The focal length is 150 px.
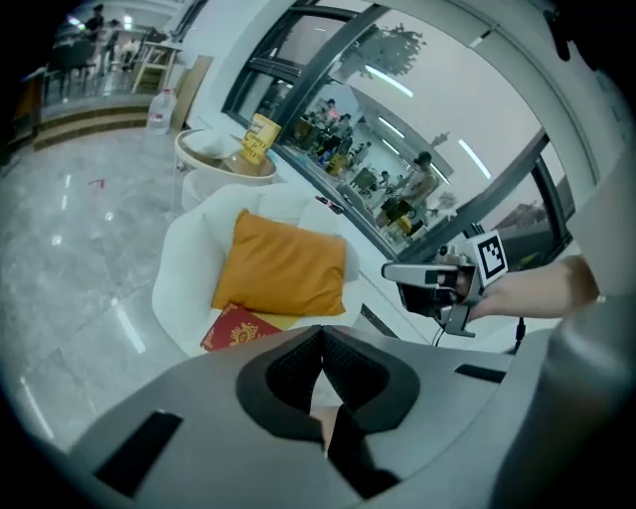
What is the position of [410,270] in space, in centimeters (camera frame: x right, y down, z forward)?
(11.7, 2.2, 17.3)

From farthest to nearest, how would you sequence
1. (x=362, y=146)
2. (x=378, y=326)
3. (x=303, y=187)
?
(x=362, y=146)
(x=303, y=187)
(x=378, y=326)

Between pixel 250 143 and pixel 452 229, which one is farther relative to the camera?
pixel 452 229

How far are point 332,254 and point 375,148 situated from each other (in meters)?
4.899

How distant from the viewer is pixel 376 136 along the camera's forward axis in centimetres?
377.1

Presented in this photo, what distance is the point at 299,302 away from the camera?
546 mm

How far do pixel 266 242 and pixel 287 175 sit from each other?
75.0cm

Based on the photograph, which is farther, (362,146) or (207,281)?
(362,146)

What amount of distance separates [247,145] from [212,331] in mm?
865

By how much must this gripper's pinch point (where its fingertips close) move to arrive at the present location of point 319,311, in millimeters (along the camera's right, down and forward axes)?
(-6, 184, 481)

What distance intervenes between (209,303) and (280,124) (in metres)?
1.487

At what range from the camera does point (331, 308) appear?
0.605 m

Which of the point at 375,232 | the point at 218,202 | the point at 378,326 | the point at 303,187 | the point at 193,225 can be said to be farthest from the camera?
the point at 375,232

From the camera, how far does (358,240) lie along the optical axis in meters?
1.102

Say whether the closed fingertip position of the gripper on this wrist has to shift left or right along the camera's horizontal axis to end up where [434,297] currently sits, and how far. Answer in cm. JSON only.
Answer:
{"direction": "right", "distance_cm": 16.7}

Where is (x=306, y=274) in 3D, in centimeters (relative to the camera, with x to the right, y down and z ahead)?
(-4.8, 8.2, 57.4)

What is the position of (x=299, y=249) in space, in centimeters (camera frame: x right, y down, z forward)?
(-7.8, -1.9, 59.3)

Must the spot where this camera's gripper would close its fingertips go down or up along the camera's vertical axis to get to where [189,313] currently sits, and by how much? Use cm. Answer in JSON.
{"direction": "down", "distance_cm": 13.9}

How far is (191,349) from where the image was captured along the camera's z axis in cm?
33.6

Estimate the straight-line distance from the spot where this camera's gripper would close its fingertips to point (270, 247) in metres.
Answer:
0.470

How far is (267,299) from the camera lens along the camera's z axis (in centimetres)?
50.6

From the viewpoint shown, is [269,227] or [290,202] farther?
[290,202]

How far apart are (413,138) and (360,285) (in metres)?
4.988

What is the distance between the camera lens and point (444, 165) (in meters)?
3.041

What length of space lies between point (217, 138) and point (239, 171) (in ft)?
0.616

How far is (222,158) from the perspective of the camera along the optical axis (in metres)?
0.553

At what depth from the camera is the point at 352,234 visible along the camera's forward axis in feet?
3.603
